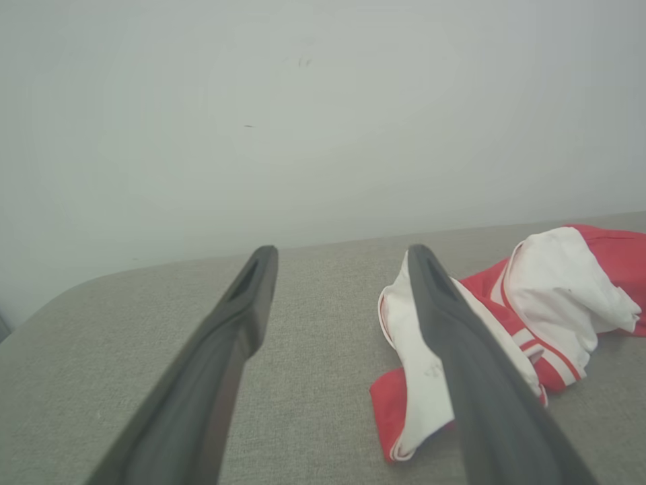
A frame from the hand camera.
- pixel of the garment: [564, 297]
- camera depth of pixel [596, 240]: 11.8 in
